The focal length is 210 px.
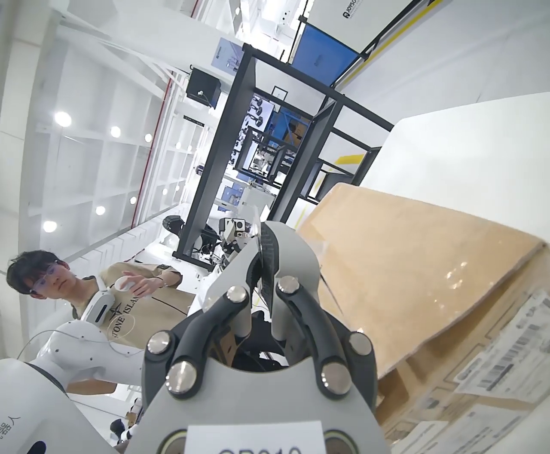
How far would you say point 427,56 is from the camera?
4.681ft

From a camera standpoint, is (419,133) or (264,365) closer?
(419,133)

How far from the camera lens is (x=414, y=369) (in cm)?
13.4

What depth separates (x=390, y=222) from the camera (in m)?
0.208

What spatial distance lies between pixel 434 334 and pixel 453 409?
6.4 centimetres

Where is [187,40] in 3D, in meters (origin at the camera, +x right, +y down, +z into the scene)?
(-1.266, -2.965, 3.125)

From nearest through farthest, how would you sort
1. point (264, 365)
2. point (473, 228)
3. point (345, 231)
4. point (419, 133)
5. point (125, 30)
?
point (473, 228)
point (345, 231)
point (419, 133)
point (264, 365)
point (125, 30)

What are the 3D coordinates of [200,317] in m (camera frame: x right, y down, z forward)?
(-0.024, 0.033, 0.075)

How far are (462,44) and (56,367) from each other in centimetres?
230.3

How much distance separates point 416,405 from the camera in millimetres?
126

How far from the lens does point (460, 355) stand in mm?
113

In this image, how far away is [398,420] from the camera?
132 mm

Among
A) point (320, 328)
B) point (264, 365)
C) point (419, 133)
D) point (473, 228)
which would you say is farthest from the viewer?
point (264, 365)

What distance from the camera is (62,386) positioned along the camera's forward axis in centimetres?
35.8

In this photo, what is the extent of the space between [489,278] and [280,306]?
126 millimetres

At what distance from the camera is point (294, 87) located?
10.732 feet

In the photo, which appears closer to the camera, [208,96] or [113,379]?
[113,379]

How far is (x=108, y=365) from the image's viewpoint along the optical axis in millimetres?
450

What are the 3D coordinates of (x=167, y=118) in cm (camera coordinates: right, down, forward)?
(-236.0, -253.4, 478.5)

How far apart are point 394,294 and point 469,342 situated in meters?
0.060

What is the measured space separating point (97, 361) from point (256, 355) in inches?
20.92

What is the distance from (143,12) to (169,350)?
4822 millimetres
